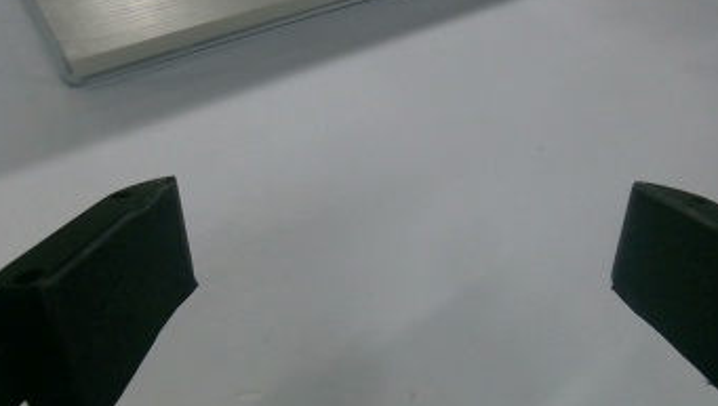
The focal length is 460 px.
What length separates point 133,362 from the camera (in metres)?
0.07

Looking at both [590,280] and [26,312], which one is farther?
[590,280]

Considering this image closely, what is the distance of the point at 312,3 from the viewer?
0.880 ft

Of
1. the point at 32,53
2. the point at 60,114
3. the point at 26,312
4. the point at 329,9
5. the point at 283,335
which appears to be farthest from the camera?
the point at 329,9

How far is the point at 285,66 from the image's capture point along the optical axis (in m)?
0.25

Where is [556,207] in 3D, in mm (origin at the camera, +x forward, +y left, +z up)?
(190, -83, -2)

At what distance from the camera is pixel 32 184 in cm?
18.5

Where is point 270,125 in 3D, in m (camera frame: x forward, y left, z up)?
(0.215, 0.041, 0.036)

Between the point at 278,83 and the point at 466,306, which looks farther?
the point at 278,83

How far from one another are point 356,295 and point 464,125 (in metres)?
0.11

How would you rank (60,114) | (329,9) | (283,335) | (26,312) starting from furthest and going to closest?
(329,9), (60,114), (283,335), (26,312)

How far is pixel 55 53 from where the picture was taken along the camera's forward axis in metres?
0.23

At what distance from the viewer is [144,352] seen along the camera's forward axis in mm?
78

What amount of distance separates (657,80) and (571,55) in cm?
4.9

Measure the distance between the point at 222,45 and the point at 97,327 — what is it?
0.714 ft

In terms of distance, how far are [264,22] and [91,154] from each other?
0.386ft

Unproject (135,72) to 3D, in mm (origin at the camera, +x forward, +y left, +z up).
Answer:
(235, 113, 66)

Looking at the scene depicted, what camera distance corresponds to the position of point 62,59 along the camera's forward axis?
0.22 metres

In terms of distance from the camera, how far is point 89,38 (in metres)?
0.23

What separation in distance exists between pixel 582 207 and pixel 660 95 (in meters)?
0.11

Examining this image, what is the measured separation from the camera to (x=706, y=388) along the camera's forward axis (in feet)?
0.47

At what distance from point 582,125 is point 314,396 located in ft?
0.60
